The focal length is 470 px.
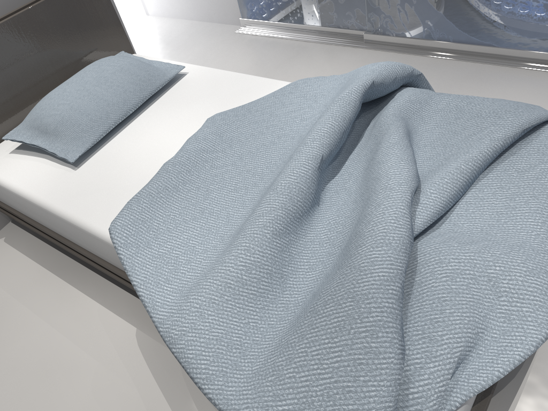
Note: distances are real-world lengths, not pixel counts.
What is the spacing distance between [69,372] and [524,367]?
4.88 ft

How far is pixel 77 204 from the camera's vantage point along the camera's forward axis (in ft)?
5.44

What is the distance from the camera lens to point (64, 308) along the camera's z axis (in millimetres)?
1896

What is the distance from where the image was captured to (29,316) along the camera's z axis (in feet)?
6.25

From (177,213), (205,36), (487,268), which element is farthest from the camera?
(205,36)

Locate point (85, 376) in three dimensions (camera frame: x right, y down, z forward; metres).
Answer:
(-0.66, 0.60, 1.65)

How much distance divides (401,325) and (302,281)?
300mm

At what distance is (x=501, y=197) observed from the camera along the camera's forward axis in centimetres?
126

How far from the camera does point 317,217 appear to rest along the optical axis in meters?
1.34

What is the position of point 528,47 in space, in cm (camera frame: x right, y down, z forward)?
(130, -80, 242)

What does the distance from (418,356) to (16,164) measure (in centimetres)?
173

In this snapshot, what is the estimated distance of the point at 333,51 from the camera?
298 centimetres

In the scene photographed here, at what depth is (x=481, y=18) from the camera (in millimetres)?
2455

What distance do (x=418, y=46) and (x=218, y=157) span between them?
171 centimetres

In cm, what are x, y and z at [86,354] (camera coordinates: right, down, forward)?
(-68, 54, 172)

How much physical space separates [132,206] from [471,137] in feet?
3.38

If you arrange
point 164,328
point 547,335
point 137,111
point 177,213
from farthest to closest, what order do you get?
point 137,111 > point 177,213 > point 164,328 > point 547,335

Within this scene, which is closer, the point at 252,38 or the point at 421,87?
the point at 421,87

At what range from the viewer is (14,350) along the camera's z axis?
1795 mm

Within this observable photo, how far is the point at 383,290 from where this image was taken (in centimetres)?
98

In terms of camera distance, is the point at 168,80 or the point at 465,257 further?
the point at 168,80

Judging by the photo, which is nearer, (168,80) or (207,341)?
(207,341)

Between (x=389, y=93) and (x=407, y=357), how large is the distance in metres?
1.02
